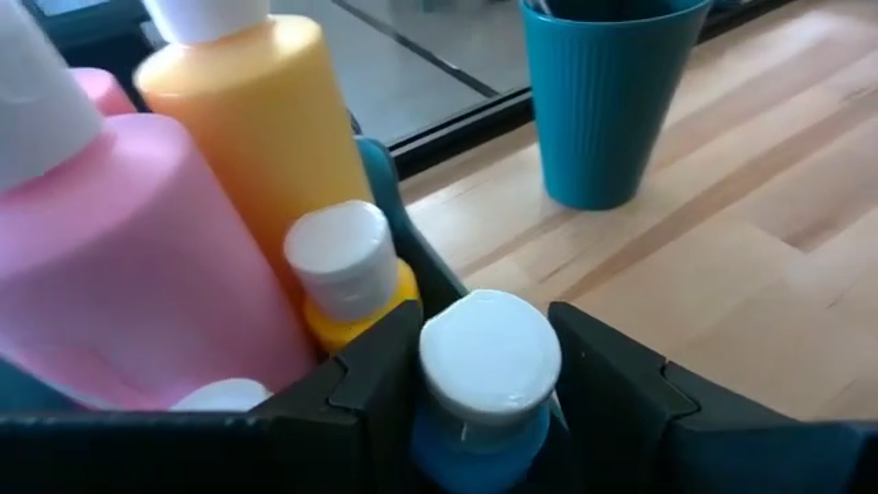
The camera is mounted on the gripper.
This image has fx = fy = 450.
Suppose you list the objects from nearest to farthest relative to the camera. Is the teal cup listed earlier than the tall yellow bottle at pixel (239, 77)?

No.

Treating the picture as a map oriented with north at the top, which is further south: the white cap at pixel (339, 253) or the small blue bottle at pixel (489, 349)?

The small blue bottle.

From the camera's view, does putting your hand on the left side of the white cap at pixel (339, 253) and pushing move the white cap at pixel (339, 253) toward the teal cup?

Yes.

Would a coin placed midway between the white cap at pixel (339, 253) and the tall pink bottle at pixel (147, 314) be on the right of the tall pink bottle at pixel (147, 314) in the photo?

Yes.

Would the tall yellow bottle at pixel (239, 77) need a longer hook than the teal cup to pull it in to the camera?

No.

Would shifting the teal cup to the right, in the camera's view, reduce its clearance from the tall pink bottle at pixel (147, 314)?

No.

